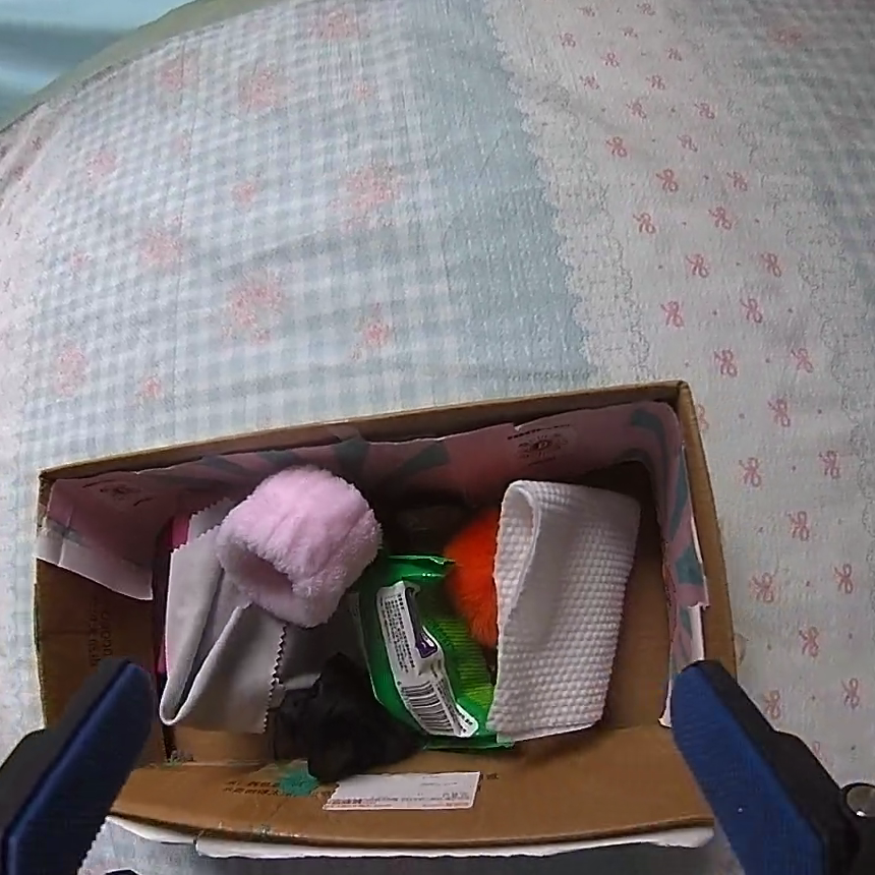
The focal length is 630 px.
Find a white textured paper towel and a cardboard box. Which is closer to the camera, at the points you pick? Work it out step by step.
White textured paper towel: pixel (566, 540), depth ≈ 25.5 cm
Cardboard box: pixel (610, 783), depth ≈ 22.6 cm
Comparison: 22.6 < 25.5
Closer to the camera: cardboard box
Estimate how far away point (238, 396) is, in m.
0.381
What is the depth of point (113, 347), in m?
0.421
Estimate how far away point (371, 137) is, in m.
0.389
